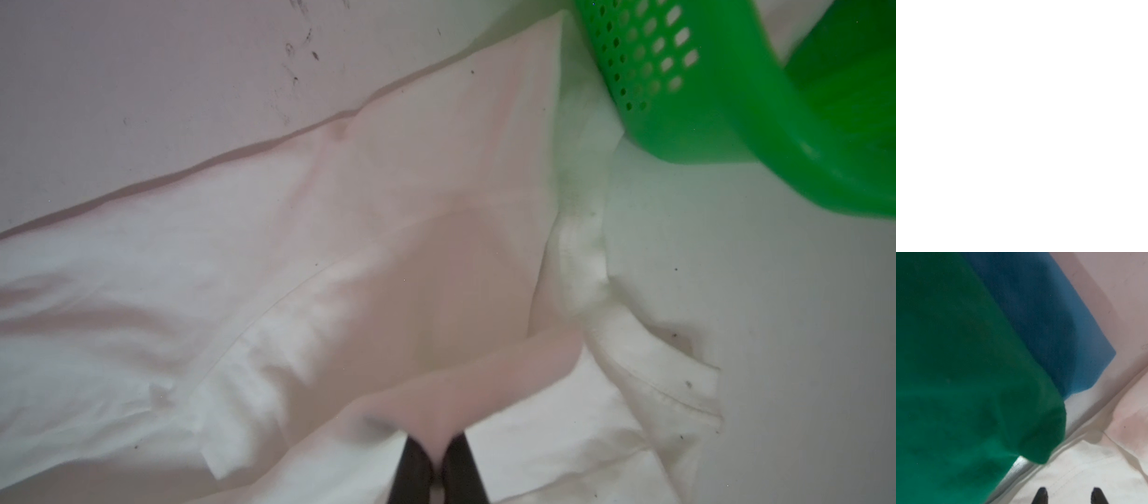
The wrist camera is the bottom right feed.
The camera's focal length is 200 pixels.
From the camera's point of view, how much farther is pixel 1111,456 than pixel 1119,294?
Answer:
1 inch
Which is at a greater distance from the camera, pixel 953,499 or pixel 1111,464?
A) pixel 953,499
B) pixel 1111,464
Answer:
B)
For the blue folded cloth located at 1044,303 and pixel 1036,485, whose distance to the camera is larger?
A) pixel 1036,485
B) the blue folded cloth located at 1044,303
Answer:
A)
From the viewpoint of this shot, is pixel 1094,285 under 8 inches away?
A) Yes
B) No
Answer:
A)
